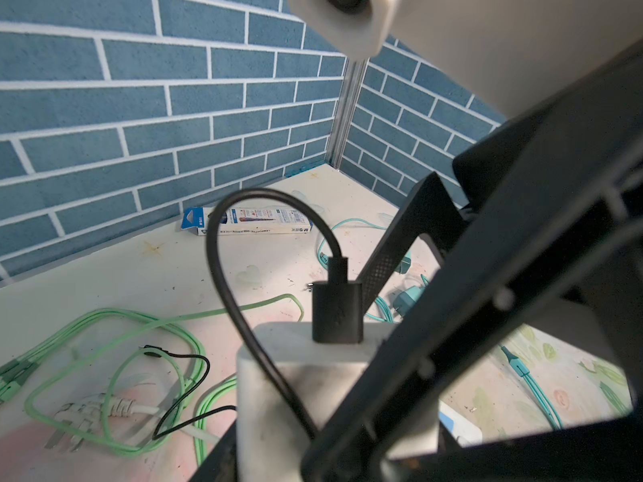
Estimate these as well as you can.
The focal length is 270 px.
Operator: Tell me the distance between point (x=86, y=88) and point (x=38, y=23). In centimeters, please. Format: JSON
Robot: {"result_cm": 5.2}
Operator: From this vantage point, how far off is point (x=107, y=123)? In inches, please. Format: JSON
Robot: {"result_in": 13.3}
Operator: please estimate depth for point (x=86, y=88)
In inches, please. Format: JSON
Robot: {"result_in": 12.1}
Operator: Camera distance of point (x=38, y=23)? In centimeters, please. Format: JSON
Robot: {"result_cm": 26.4}
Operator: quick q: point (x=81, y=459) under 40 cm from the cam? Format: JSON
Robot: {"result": true}
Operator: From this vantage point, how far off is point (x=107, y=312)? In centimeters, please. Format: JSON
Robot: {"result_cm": 30.6}
